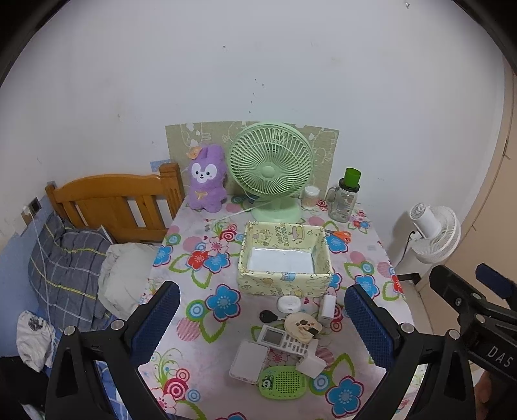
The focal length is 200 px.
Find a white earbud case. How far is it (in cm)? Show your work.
Position in the image: (288, 304)
Endpoints: (276, 304), (301, 304)
Apparent size = 301 − 276 = 25 px
Real size ≈ 5.5 cm
Depth = focal length × real size / apparent size = 200 × 5.5 / 25 = 44.0 cm
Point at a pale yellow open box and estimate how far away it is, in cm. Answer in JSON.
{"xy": [284, 257], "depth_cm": 53.0}
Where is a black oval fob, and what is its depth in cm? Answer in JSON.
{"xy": [267, 316], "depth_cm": 40.9}
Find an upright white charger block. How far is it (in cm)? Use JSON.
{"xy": [327, 306], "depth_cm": 38.6}
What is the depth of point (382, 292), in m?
0.451
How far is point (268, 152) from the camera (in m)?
0.428
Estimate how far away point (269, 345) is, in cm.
34.4
